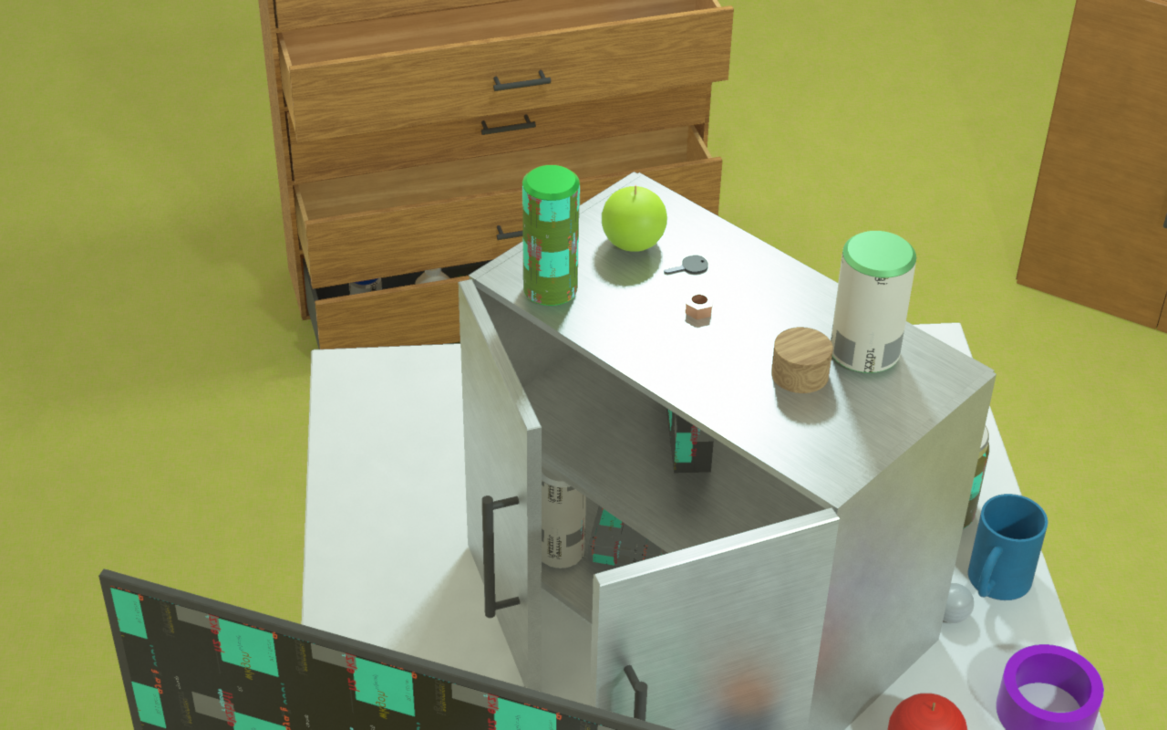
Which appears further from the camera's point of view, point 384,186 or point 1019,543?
point 384,186

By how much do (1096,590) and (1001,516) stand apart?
1.178 meters

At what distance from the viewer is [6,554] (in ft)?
10.385

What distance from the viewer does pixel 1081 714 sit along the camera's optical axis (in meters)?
1.873

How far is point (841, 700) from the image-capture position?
186.2cm

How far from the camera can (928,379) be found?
174.6 centimetres

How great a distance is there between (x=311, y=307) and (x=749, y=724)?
196.7 cm

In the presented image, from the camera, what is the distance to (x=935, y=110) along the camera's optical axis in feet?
13.790

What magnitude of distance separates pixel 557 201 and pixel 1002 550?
25.21 inches

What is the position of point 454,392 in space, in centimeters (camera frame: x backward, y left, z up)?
(-228.2, 15.6, -3.4)

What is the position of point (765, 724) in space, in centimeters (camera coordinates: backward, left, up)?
(-177.2, -17.1, -33.8)

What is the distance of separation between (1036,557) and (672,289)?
0.519 metres

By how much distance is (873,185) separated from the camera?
13.085 feet

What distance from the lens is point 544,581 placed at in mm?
2045

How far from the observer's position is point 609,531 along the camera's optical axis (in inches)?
81.24

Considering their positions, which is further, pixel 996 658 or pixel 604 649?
pixel 996 658

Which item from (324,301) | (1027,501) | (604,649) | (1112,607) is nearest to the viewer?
(604,649)
